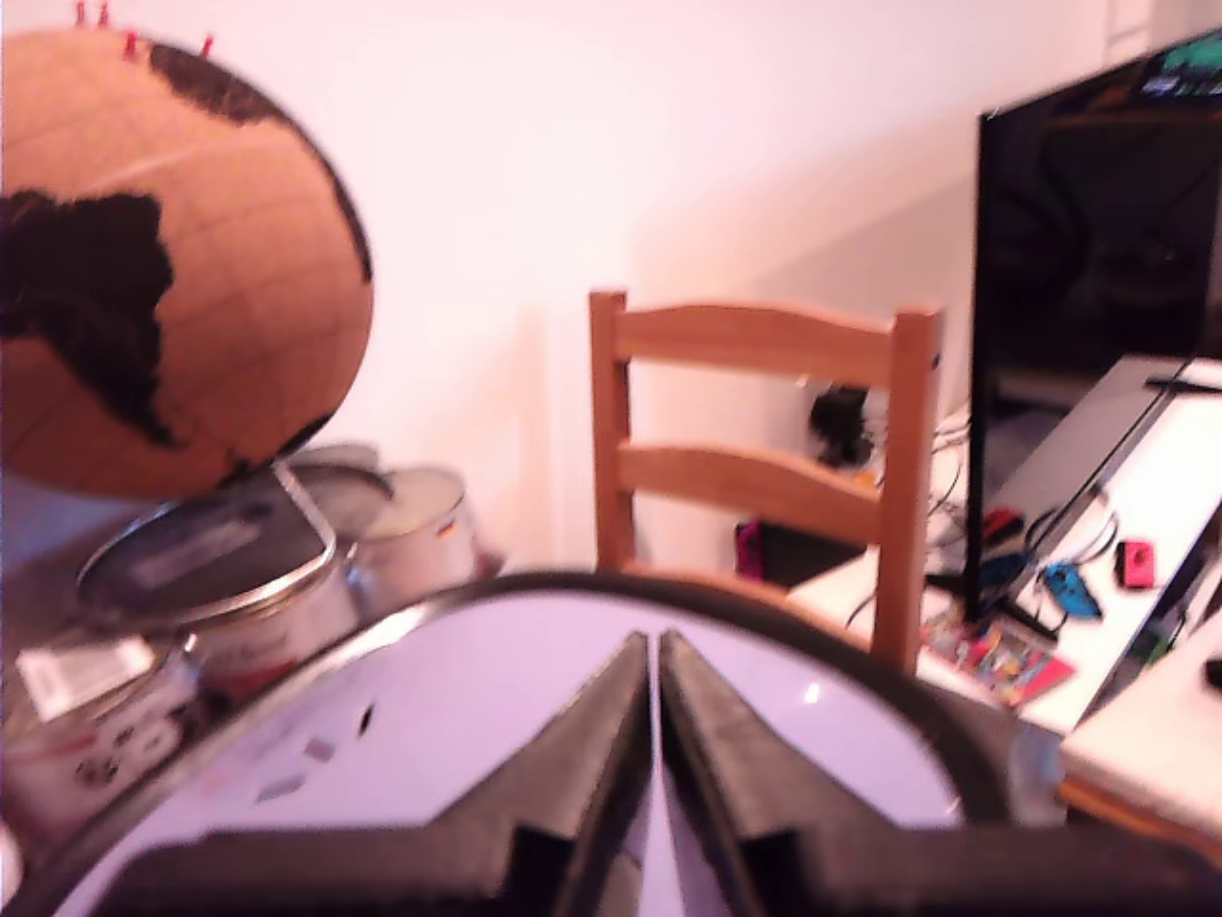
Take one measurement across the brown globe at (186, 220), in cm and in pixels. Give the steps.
Real span ≈ 21.7 cm
Endpoints: (186, 52), (186, 495)
Apparent span = 495 − 52 = 443 px
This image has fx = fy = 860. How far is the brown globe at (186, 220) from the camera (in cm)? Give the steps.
Distance from the camera = focal length × real span / apparent span = 860 × 21.7 / 443 = 42.1 cm
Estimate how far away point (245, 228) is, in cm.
39.9
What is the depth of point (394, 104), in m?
0.69
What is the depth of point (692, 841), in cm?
9.8
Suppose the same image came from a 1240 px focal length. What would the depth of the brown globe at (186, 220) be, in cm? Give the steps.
Distance from the camera = focal length × real span / apparent span = 1240 × 21.7 / 443 = 60.7 cm
